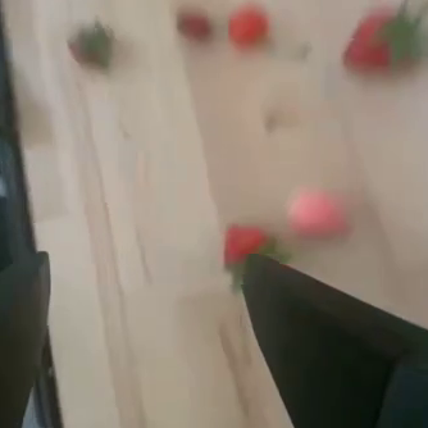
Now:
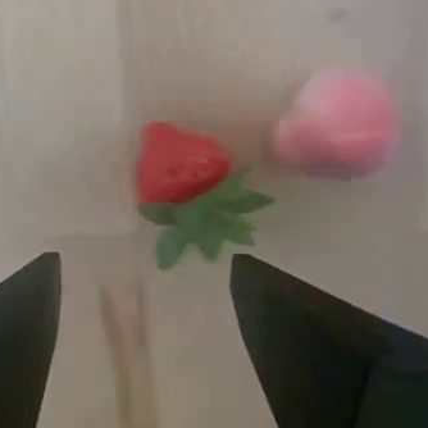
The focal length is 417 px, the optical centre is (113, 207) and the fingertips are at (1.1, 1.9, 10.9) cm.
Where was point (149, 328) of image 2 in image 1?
[251, 351]
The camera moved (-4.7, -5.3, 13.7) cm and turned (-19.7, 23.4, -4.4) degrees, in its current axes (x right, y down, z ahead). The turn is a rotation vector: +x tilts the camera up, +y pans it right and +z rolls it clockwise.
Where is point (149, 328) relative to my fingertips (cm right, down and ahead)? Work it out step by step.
Same point in image 1: (251, 351)
Lens distortion: small
Without the rotation = (251, 351) rotated by (19.7, -23.4, 4.4) degrees = (67, 201)
Parallax in y = 201 - 328 = -127 px
Pixels from centre = 201 - 207 = -6 px
Depth = (focal length * move down - pixels from centre * move ahead) / parallax = (417 * (-5.3) - (-6) * 13.7) / (-127) = (-2210.1 - (-82.2)) / (-127) = -2127.9 / (-127) = 16.8 cm
Right of the camera = (x - centre x) * depth / focal length = (149 - 113) * 16.8 / 417 = 1.5 cm
Down from the camera = (y - centre y) * depth / focal length = (328 - 207) * 16.8 / 417 = 4.9 cm
Offset = (right, down, depth) - fingertips = (1.5, 4.9, 16.8) - (1.1, 1.9, 10.9) = (0.4, 3.0, 5.9) cm
If I closed now, would that point be between the fingertips? no
